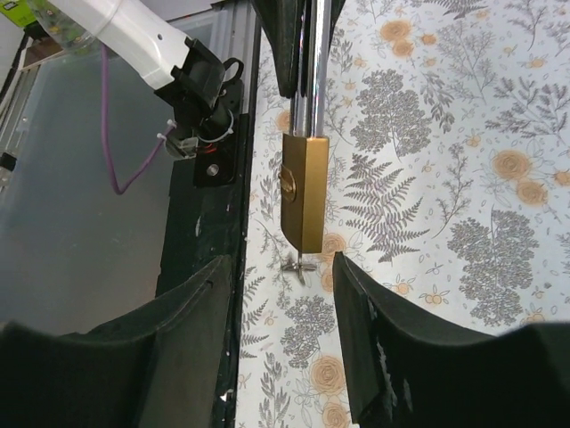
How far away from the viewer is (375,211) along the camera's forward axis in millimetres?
441

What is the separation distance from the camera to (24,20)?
0.799 metres

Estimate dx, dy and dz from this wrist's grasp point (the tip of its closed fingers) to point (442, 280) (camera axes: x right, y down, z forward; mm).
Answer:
(177, 51, 240)

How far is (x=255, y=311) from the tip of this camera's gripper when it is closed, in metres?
0.306

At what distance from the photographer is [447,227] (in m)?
0.408

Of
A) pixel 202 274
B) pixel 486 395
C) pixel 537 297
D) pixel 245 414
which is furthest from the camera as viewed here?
pixel 245 414

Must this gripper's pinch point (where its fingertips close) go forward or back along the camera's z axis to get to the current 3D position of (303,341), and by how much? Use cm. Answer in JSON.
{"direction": "forward", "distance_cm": 25.7}

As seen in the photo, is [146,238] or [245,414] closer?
[245,414]

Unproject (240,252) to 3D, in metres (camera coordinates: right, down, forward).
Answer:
(-0.062, 0.047, 0.477)

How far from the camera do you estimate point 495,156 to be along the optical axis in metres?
0.424

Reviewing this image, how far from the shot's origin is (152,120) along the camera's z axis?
2.049ft

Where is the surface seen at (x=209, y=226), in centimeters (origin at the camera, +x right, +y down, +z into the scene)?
(-10.9, 1.3, 50.5)

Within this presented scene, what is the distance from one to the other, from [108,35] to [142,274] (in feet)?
1.016

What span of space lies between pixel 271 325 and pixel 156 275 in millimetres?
189

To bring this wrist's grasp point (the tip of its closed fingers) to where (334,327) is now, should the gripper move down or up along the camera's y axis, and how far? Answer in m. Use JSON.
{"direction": "down", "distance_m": 0.107}

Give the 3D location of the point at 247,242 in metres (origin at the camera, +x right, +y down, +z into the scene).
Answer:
(-0.052, 0.033, 0.476)

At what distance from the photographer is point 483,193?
16.22 inches

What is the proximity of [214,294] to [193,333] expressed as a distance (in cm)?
2.4

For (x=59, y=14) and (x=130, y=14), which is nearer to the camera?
(x=130, y=14)

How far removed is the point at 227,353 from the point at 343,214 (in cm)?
22.6

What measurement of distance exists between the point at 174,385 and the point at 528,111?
1.690ft

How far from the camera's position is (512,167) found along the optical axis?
0.413 metres

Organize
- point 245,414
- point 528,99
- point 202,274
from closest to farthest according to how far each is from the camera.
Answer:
point 202,274, point 245,414, point 528,99

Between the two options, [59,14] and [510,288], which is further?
[59,14]

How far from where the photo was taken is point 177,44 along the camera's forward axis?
41.8cm

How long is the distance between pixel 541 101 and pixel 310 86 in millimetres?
440

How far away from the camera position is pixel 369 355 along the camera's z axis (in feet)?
0.281
